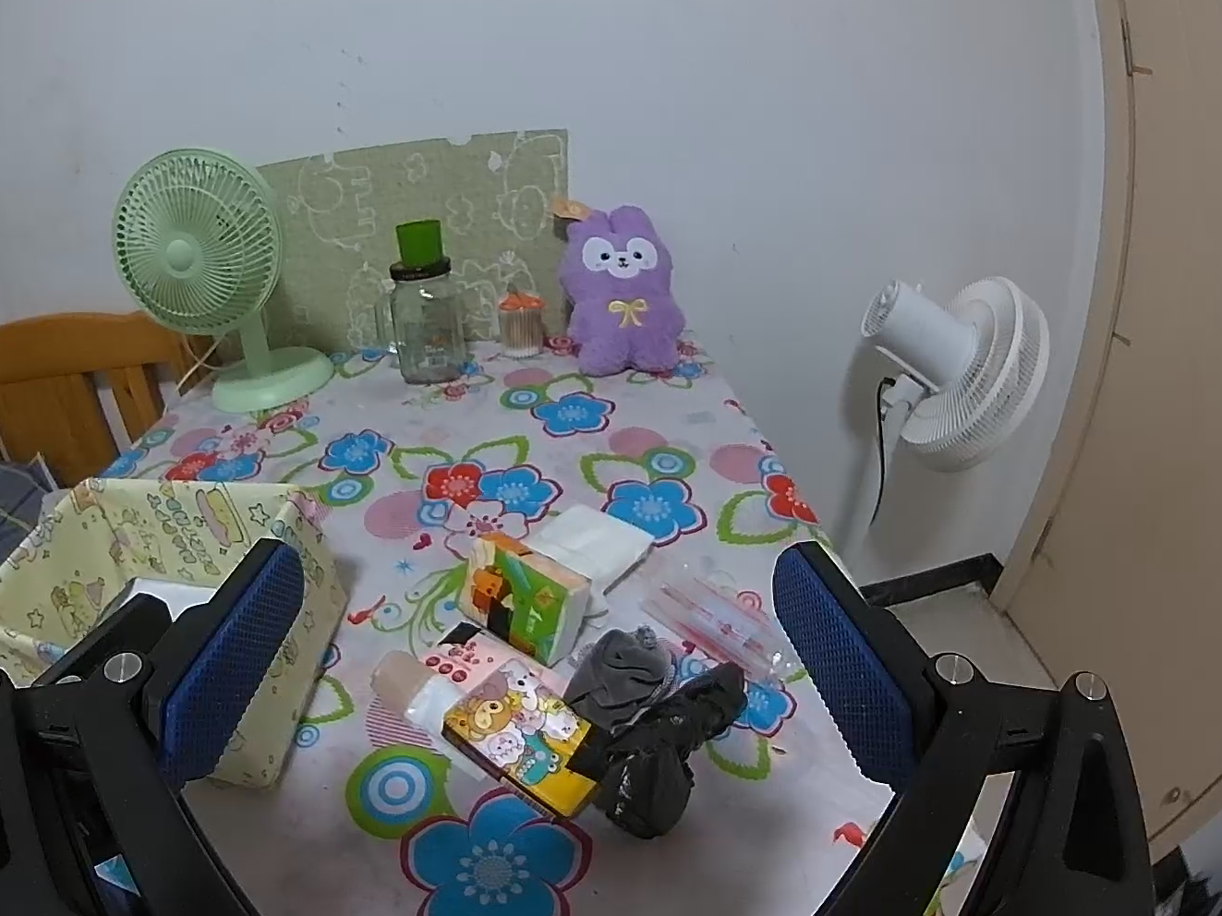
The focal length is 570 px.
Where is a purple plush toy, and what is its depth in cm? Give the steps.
Position in the image: (623, 292)
Edge pixels: (569, 302), (671, 284)
Apparent span = sqrt((671 - 569)^2 + (302 - 284)^2) = 104 px
Real span: about 12.7 cm
Depth = focal length * real span / apparent span = 570 * 12.7 / 104 = 69.6 cm
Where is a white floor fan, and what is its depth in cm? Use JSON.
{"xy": [956, 369], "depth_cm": 61.0}
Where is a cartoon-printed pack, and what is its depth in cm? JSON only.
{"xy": [518, 734], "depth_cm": 22.3}
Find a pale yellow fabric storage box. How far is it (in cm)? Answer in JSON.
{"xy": [289, 667], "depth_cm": 25.5}
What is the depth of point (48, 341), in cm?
74.6
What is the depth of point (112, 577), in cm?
31.9
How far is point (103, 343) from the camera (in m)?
0.752
